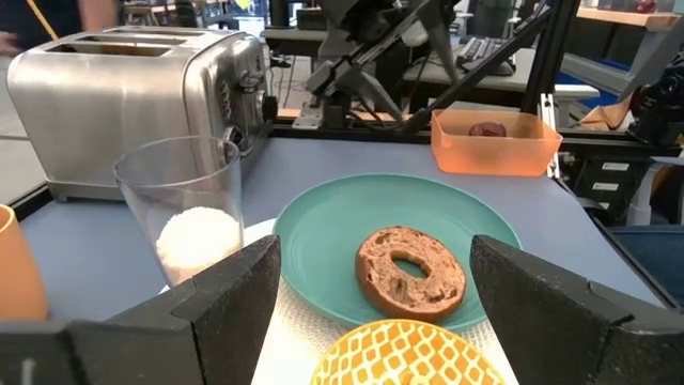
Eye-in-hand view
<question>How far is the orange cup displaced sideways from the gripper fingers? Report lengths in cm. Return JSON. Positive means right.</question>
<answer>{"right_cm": -26.6}</answer>
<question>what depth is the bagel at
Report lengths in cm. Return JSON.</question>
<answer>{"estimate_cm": 30.6}</answer>
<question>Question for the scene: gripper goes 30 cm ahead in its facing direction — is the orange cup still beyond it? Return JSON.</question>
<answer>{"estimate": false}</answer>
